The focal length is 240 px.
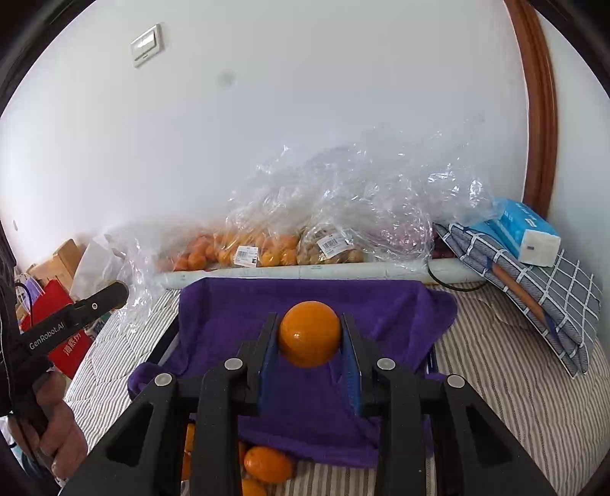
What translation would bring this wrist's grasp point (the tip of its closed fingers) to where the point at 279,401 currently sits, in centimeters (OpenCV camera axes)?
(-3.2, 10.8, 7.8)

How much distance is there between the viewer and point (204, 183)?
0.440 metres

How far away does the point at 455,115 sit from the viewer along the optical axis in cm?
30.9

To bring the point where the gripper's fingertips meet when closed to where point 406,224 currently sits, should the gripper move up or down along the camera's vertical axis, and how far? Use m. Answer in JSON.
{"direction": "up", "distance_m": 0.086}

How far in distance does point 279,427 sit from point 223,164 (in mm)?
440

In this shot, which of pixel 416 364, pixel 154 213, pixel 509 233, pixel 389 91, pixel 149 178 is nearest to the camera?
pixel 416 364

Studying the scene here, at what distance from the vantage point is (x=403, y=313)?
0.256 meters

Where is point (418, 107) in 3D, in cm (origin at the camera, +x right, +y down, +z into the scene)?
(19.0, -26.6, 31.7)

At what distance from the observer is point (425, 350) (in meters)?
0.199

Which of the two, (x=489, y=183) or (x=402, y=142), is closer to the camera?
(x=402, y=142)

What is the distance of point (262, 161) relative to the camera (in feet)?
1.330

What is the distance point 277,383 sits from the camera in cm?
22.5

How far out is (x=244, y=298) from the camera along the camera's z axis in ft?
1.091

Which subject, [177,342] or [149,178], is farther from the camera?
[149,178]

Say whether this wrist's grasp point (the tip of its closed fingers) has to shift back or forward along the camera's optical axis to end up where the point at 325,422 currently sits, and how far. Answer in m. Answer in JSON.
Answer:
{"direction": "forward", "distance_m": 0.052}

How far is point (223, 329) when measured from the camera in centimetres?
30.3

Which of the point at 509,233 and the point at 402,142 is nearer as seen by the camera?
the point at 402,142

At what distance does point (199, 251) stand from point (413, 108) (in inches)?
19.64

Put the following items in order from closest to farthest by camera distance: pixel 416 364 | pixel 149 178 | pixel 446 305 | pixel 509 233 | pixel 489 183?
pixel 416 364 < pixel 446 305 < pixel 509 233 < pixel 489 183 < pixel 149 178

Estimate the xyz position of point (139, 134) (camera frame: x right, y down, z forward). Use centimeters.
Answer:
(-38.7, -28.5, 37.2)

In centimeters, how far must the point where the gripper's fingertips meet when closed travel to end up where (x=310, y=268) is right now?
21.3

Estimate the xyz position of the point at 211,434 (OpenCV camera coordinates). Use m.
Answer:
(-0.026, 0.046, 0.045)

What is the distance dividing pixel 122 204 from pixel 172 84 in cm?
35.6

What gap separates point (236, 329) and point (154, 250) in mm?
226

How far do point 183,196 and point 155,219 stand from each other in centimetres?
12.9

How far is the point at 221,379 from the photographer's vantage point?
6.7 cm

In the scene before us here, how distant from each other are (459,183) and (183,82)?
0.499 metres
